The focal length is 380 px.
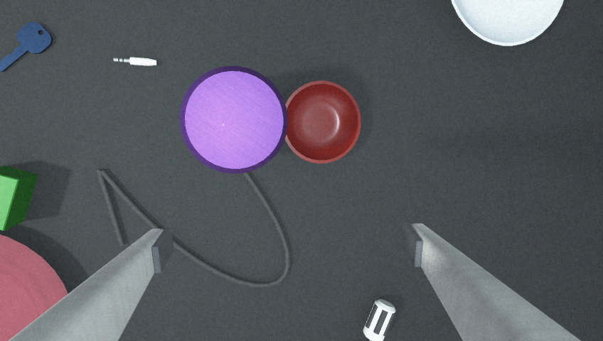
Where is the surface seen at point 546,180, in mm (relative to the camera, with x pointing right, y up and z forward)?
(290, -12, 445)

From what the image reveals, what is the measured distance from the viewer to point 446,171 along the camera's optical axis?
417 mm

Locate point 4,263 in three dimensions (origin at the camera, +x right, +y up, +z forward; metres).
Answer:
(-0.258, -0.081, 0.328)

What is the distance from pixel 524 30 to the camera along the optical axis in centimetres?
39.7

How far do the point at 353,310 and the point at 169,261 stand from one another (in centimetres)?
20.1

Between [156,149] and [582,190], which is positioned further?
[582,190]

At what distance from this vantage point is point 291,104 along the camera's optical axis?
35.7cm

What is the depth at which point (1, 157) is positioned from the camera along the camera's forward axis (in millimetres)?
326

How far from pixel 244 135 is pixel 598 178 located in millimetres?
451

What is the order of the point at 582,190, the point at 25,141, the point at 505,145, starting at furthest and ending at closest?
1. the point at 582,190
2. the point at 505,145
3. the point at 25,141

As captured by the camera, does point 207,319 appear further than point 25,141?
Yes

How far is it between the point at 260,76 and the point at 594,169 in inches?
17.20

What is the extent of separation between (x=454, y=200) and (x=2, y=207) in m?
0.429

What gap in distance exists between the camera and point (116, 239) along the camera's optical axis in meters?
0.353

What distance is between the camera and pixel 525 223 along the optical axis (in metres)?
0.446

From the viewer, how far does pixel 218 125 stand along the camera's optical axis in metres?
0.254

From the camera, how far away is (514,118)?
0.427 m
